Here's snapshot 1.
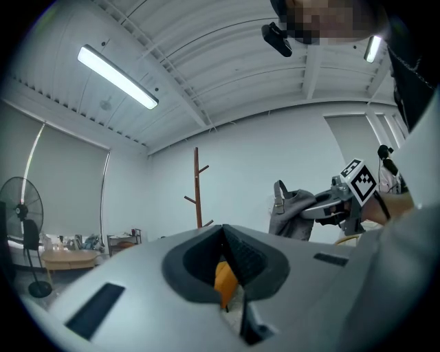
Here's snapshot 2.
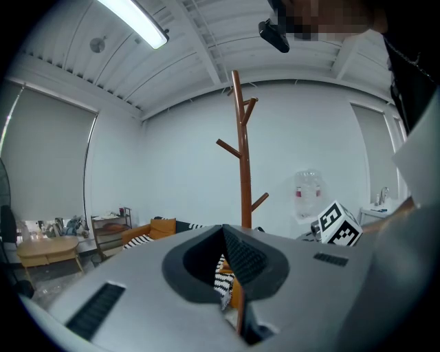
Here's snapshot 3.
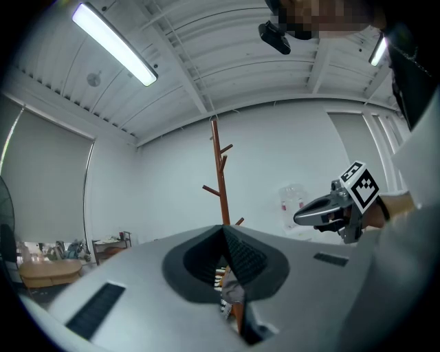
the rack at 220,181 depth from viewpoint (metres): 0.48
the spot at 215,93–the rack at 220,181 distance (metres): 1.65
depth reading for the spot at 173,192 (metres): 1.69
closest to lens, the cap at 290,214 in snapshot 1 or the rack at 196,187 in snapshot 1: cap
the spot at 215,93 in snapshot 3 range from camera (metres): 1.42
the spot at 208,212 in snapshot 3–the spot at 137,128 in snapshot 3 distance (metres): 2.32
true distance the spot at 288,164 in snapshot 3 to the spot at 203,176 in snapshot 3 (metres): 1.25
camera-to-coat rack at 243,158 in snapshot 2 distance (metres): 0.32
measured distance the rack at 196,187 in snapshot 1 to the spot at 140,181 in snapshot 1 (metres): 2.53
